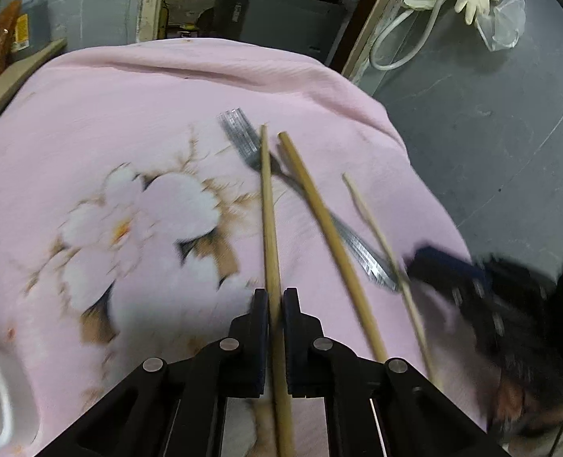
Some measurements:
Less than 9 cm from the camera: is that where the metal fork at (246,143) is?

No

